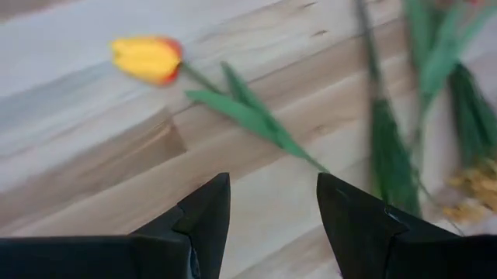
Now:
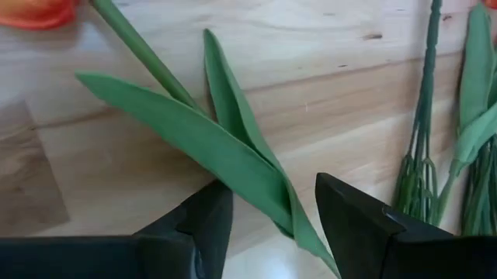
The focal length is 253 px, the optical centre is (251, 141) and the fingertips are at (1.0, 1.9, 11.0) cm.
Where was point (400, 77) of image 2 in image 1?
[349, 50]
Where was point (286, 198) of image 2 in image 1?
[272, 127]
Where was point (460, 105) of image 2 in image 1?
[413, 52]
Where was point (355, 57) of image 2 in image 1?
[310, 48]
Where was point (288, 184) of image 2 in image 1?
[274, 120]
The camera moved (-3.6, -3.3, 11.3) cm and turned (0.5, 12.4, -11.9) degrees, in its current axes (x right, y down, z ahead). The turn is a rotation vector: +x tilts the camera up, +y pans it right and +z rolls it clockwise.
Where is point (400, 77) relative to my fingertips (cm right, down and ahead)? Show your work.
Same point in image 1: (349, 50)
Lens distortion: small
Corrected for the turn = (349, 50) rotated by (-0.5, -12.4, 11.9) degrees = (305, 73)
Parallax in x = 305 - 400 = -95 px
Pixels from centre = 305 - 251 = 54 px
Depth = (focal length * move right - pixels from centre * move ahead) / parallax = (253 * (-3.6) - 54 * 11.3) / (-95) = (-910.8 - 610.2) / (-95) = -1521 / (-95) = 16.0 cm
Right of the camera ≈ 9.6 cm
Down from the camera ≈ -4.1 cm
From the fingertips = (right, down, depth) - fingertips = (9.6, -4.1, 16.0) - (1.0, 1.9, 11.0) = (8.6, -6.0, 5.0) cm
Would the fingertips close on that exact spot? no
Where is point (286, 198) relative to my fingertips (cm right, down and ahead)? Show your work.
Same point in image 1: (272, 127)
Lens distortion: small
Corrected for the turn = (272, 127) rotated by (-0.5, -12.4, 11.9) degrees = (220, 128)
Parallax in y = 128 - 198 = -70 px
Pixels from centre = 128 - 141 = -13 px
Depth = (focal length * move down - pixels from centre * move ahead) / parallax = (253 * (-3.3) - (-13) * 11.3) / (-70) = (-834.9 - (-146.9)) / (-70) = -688 / (-70) = 9.8 cm
Right of the camera = (x - centre x) * depth / focal length = (286 - 251) * 9.8 / 253 = 1.4 cm
Down from the camera = (y - centre y) * depth / focal length = (198 - 141) * 9.8 / 253 = 2.2 cm
From the fingertips = (right, down, depth) - fingertips = (1.4, 2.2, 9.8) - (1.0, 1.9, 11.0) = (0.4, 0.3, -1.2) cm
Would the fingertips close on that exact spot? yes
